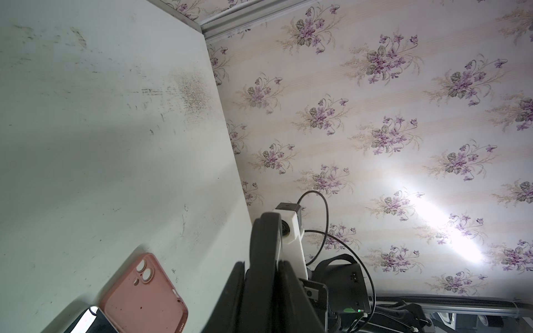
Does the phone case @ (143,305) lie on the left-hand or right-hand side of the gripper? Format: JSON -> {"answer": "left"}
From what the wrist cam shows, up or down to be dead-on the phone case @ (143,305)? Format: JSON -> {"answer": "down"}
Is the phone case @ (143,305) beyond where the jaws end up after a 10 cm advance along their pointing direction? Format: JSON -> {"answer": false}
